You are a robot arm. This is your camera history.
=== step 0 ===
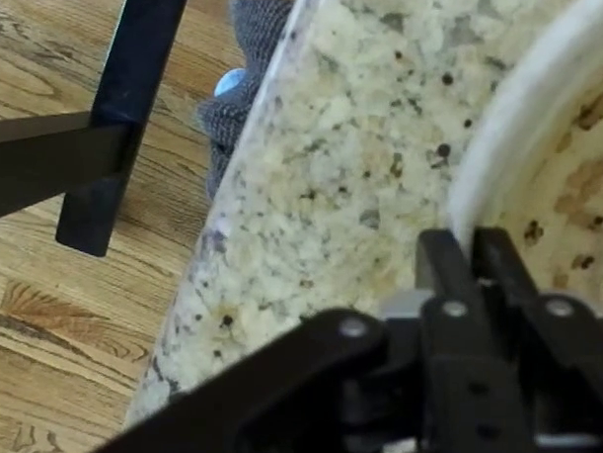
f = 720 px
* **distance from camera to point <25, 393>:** 1291 mm.
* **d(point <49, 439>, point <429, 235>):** 1291 mm.
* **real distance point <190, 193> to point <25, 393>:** 463 mm.
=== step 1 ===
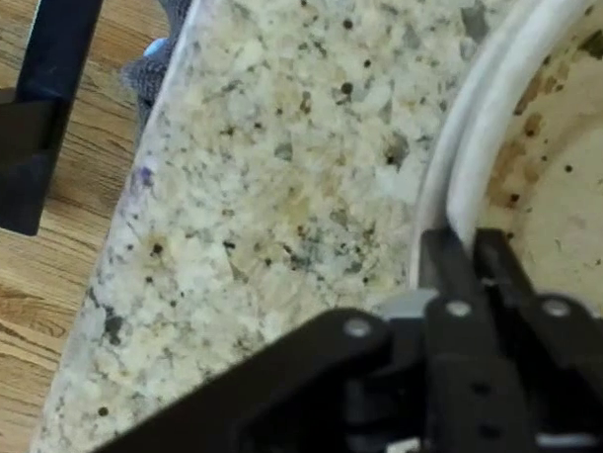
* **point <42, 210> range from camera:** 1220 mm.
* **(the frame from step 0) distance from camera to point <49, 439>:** 1304 mm.
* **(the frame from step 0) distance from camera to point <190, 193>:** 1209 mm.
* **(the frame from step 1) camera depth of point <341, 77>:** 260 mm.
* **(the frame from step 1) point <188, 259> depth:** 272 mm.
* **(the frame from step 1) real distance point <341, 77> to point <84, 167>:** 1020 mm.
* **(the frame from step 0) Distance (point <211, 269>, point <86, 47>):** 1024 mm.
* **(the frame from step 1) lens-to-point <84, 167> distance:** 1210 mm.
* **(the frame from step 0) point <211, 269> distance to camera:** 244 mm.
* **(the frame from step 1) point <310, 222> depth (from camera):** 271 mm.
